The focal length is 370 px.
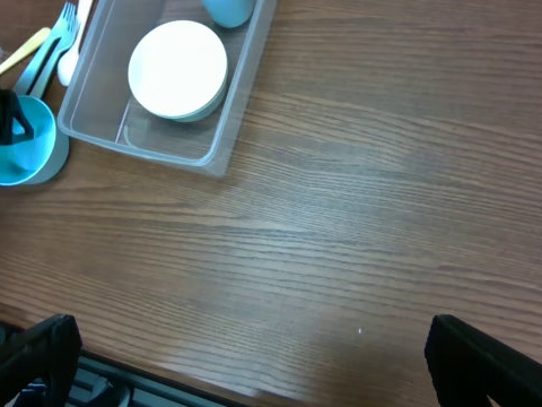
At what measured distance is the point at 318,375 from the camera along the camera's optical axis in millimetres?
401

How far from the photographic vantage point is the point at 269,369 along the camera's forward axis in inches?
16.04

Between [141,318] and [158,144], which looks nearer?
[141,318]

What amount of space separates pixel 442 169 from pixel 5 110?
1.655 ft

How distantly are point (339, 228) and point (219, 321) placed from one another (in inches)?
6.88

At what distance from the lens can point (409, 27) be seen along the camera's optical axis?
0.459m

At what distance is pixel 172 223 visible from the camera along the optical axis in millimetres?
450

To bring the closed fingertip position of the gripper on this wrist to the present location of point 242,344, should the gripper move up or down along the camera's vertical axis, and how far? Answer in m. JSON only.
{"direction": "down", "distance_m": 0.125}

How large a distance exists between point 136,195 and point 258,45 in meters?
0.242

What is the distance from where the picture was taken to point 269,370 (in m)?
0.407

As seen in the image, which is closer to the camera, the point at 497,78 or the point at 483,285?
the point at 483,285

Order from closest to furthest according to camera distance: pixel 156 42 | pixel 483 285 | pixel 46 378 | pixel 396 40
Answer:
pixel 46 378 < pixel 483 285 < pixel 156 42 < pixel 396 40

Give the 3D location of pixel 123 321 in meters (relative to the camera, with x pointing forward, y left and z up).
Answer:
(0.435, 0.180, -0.144)

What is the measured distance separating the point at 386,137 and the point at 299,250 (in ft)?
0.548

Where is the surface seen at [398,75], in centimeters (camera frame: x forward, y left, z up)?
(45.0, -15.3, 15.5)

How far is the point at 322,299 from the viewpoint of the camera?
0.414 meters

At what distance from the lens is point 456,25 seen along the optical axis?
453mm

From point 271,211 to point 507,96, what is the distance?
299 mm

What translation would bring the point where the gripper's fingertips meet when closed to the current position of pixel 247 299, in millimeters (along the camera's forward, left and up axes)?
(329, 21, -76)

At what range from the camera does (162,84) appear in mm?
426

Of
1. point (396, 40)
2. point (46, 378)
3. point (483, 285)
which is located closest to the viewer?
point (46, 378)

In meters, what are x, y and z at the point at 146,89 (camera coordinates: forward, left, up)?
(0.422, 0.147, 0.134)

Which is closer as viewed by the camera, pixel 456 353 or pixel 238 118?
pixel 456 353

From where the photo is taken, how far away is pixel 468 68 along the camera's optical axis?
0.442m

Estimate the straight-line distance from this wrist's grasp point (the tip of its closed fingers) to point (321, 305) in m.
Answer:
0.334

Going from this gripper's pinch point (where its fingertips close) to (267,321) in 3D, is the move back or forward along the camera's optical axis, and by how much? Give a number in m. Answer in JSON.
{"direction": "forward", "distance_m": 0.322}

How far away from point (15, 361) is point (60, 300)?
44.8cm
